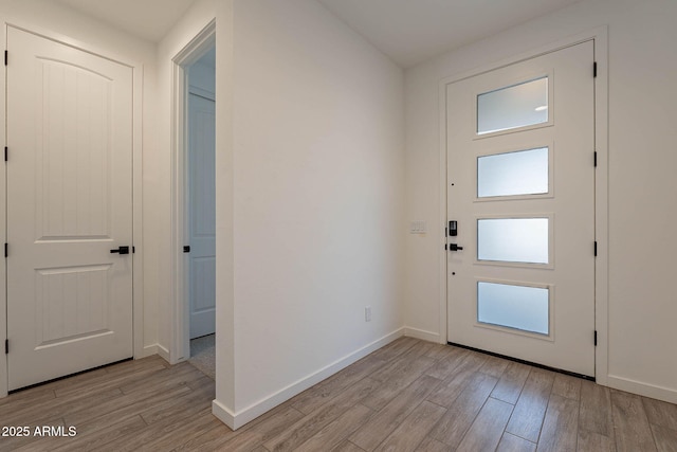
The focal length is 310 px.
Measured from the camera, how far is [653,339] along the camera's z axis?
204 cm

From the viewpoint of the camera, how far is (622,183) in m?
2.14

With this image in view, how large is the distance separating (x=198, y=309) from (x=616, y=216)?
3.72 meters

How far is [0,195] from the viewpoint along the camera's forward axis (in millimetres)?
2018

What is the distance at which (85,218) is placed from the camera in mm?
2383

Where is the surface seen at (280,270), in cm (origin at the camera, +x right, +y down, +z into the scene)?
(-38, 29, 202)

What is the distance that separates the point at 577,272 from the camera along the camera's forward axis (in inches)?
91.6

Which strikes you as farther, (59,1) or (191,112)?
(191,112)

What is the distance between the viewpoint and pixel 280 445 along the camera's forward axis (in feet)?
5.26

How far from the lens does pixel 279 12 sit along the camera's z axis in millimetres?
2014

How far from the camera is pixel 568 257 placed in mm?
2365

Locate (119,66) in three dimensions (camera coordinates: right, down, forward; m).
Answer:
(-1.82, -1.32, 2.53)

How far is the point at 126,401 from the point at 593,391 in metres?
3.15

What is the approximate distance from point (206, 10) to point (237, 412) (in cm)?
253

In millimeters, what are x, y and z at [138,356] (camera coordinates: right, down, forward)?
(-1728, 1122, 2633)

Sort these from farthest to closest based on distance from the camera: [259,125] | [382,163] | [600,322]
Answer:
[382,163], [600,322], [259,125]

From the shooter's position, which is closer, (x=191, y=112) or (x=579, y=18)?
(x=579, y=18)

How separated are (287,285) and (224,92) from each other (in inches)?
49.7

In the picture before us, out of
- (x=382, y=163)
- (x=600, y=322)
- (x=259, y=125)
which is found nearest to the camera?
(x=259, y=125)

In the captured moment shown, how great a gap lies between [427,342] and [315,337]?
4.50 feet

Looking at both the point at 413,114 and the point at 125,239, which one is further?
the point at 413,114

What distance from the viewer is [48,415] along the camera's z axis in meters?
1.83

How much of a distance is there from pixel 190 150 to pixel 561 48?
3.39 metres
